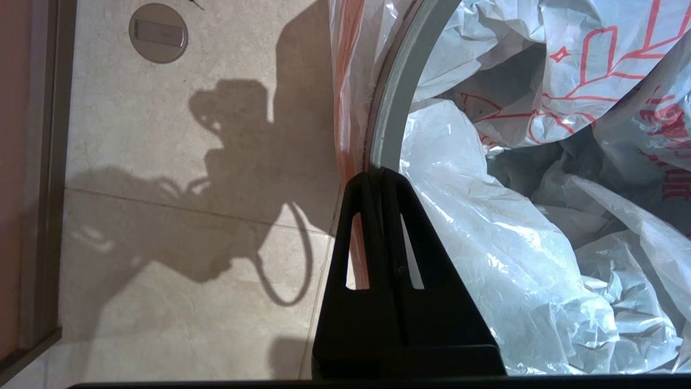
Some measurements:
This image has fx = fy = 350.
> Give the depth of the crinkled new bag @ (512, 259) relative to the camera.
6.8 in
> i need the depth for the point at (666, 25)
6.4 in
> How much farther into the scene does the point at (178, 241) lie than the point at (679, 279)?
8.6 in
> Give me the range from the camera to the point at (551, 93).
7.6 in
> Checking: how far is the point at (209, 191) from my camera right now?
15.9 in
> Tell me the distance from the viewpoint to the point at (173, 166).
15.5 in
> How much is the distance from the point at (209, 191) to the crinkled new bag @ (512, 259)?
13.2 in
